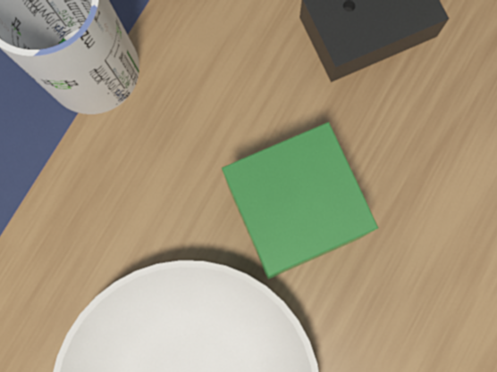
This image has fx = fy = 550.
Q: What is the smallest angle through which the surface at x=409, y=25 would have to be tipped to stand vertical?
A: 90°
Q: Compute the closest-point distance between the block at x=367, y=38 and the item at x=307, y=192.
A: 40 mm
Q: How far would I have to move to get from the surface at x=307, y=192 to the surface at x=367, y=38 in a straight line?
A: 100 mm
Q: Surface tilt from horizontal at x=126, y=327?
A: 36°
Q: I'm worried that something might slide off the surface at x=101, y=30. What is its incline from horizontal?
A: 90°
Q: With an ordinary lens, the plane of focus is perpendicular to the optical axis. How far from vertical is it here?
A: 79°
